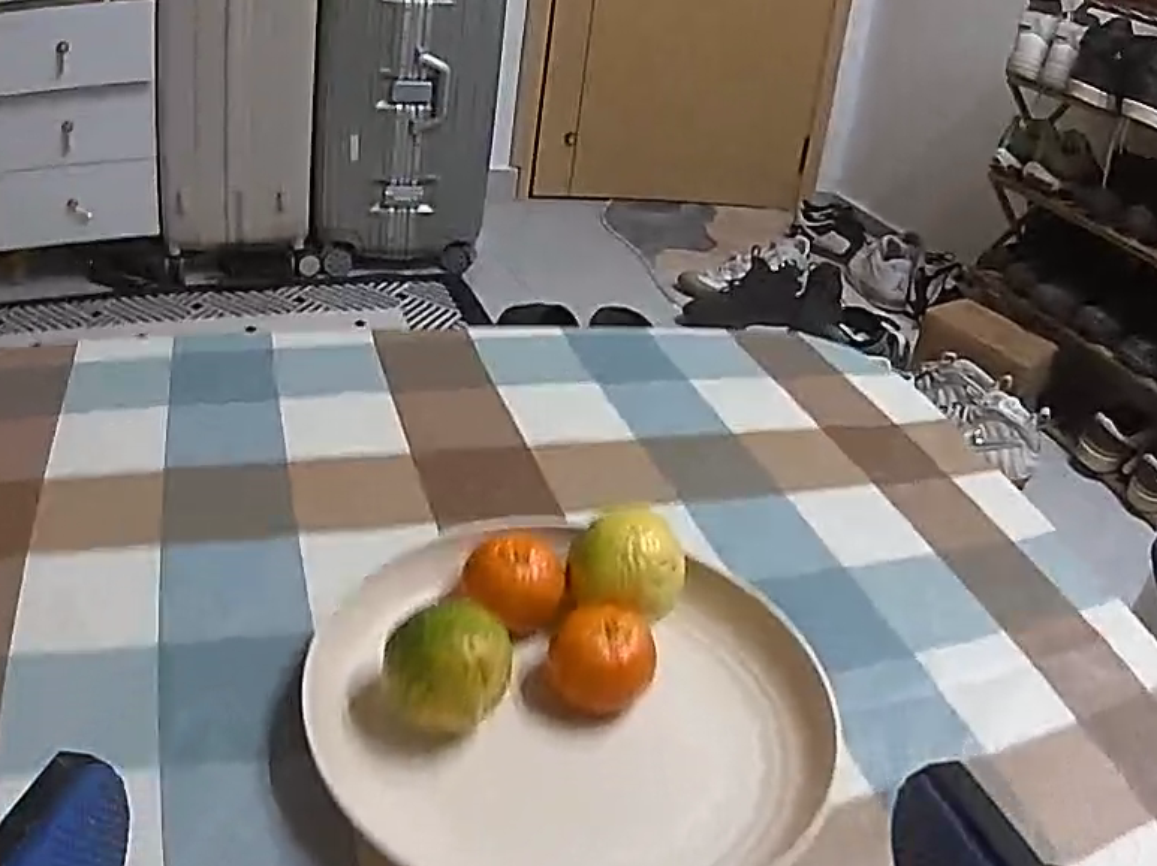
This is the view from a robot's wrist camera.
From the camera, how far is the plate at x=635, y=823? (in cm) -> 30.8 cm
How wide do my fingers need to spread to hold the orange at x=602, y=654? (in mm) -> 41 mm
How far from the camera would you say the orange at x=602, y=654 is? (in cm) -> 33.3 cm
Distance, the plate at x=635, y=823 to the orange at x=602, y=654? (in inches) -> 2.5 in
